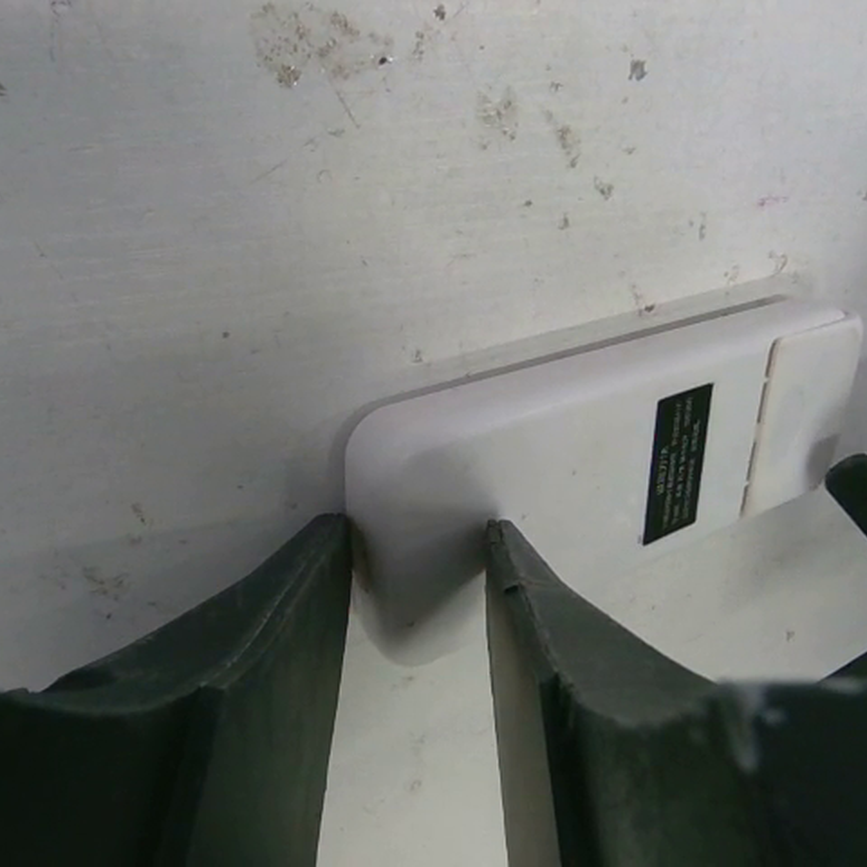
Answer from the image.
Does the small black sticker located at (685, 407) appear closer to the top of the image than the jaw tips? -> yes
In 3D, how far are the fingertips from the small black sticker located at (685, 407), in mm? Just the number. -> 64
